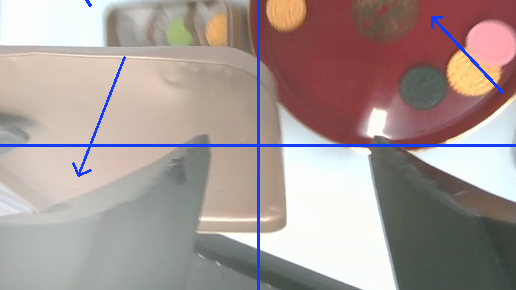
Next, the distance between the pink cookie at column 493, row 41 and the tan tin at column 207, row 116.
That's roughly 283 mm.
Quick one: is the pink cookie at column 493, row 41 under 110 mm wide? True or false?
True.
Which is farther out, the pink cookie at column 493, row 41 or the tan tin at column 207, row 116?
The pink cookie is deeper.
